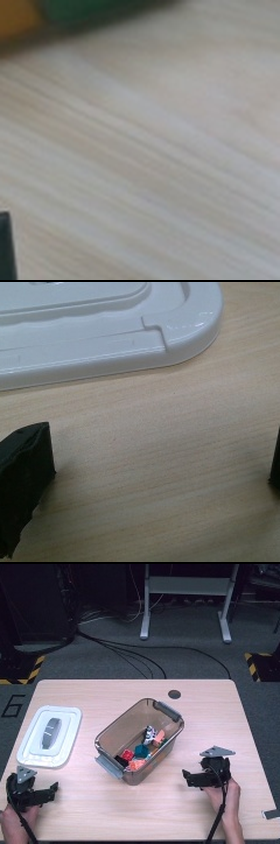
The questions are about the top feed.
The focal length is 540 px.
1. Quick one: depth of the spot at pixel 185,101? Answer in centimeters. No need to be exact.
15 cm
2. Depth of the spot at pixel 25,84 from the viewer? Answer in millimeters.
166 mm
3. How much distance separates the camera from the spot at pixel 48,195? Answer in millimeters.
144 mm
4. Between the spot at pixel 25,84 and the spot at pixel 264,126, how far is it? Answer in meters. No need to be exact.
0.07 m
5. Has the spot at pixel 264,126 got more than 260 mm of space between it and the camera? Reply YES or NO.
NO
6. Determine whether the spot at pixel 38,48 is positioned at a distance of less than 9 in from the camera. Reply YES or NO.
YES
